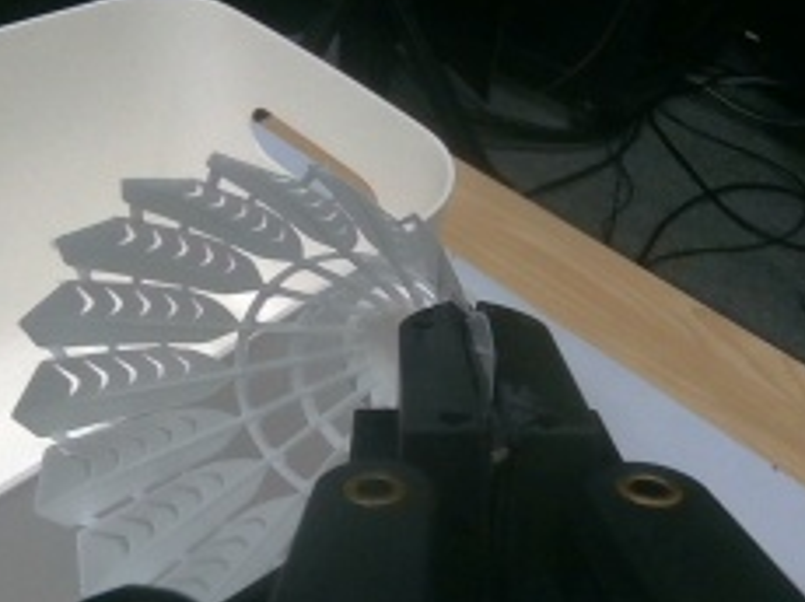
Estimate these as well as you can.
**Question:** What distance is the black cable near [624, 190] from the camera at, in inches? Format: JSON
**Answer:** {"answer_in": 60.5}

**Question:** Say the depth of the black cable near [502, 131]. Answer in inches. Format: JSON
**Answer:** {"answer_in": 62.5}

